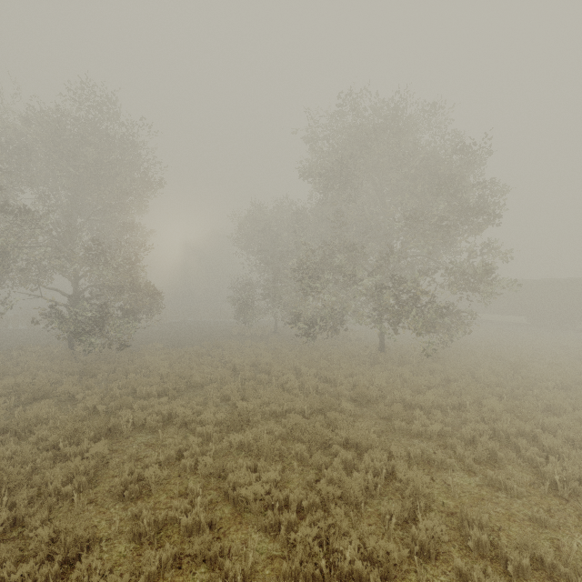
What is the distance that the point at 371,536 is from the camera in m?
5.30

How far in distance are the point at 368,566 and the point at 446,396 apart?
8693 millimetres

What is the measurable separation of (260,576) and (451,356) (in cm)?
1770

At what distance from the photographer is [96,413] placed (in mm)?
10672

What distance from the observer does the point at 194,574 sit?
4609 millimetres

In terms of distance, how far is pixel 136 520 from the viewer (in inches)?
224

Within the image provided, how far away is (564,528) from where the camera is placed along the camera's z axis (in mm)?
5492

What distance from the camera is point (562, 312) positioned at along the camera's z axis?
27.2 metres

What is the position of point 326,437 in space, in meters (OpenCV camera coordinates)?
(0.99, 4.13, 8.19)

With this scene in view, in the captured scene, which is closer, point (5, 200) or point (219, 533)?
point (219, 533)

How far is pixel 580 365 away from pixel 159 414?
2112cm

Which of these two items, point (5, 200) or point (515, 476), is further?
point (5, 200)

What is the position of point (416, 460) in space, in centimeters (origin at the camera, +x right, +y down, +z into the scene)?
(333, 448, 769)

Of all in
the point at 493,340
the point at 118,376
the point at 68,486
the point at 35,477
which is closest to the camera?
the point at 68,486

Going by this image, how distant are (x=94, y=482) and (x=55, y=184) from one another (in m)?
18.7

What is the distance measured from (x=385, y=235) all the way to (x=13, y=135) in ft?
75.1

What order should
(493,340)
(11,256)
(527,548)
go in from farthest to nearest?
(493,340) > (11,256) > (527,548)

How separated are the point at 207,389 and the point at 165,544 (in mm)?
7766

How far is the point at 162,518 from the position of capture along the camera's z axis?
5.50m

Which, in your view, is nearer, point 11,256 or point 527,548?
point 527,548

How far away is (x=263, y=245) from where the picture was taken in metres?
27.9

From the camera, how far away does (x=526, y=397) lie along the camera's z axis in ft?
37.3
